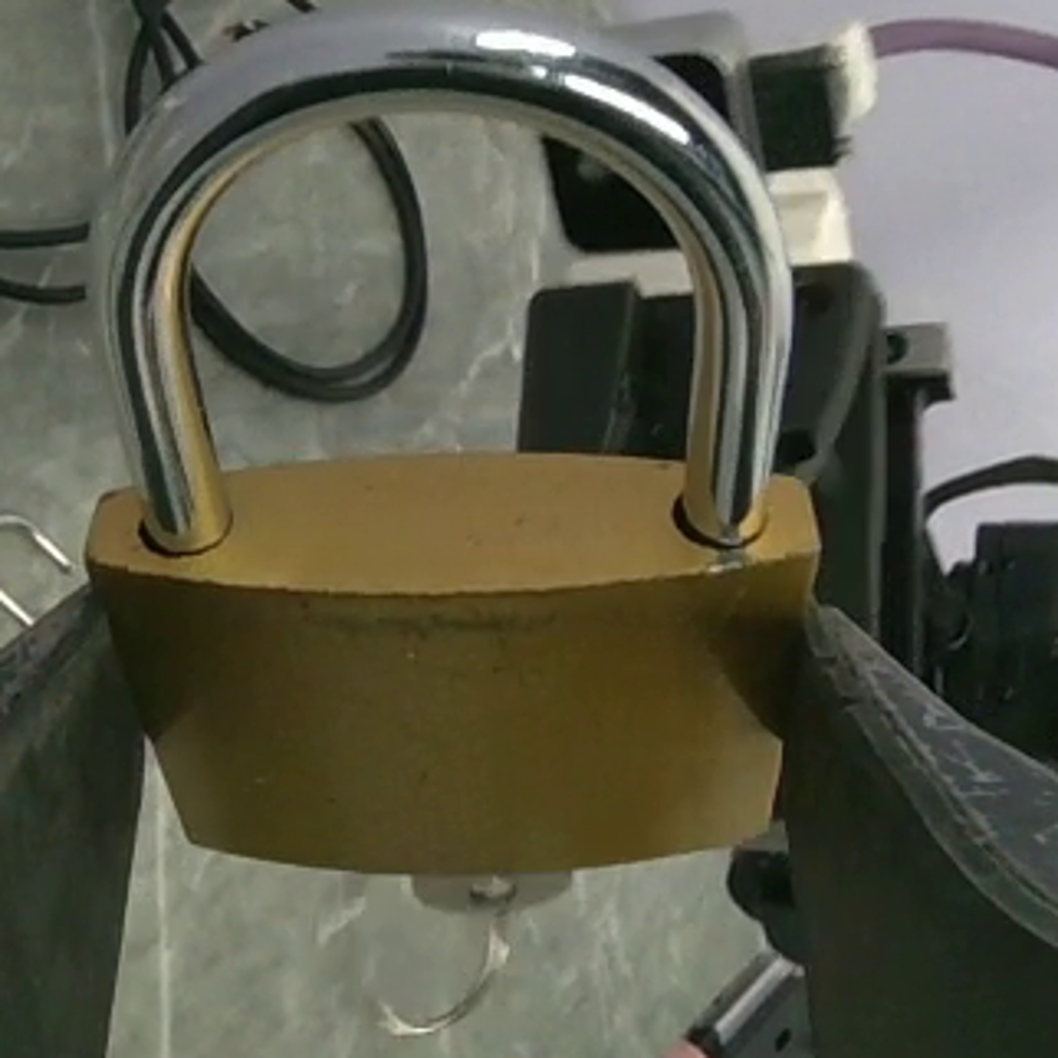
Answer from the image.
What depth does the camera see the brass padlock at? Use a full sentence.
The range from the camera to the brass padlock is 119 mm.
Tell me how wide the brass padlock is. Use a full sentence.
The real width of the brass padlock is roughly 53 mm.
